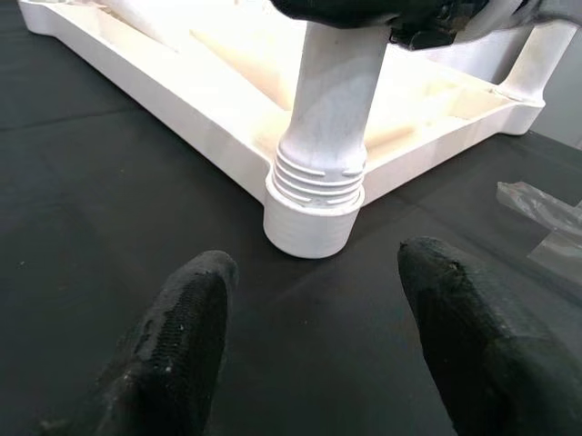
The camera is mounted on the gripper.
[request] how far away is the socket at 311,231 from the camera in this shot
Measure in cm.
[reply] 19.0 cm.
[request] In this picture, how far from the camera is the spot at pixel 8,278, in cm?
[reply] 16.8 cm.
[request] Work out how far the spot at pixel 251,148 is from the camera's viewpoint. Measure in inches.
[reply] 8.4 in.
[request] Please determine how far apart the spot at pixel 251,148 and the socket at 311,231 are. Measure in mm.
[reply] 62 mm.
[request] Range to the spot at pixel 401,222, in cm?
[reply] 25.8 cm.
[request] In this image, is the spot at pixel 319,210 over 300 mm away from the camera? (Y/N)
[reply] N.
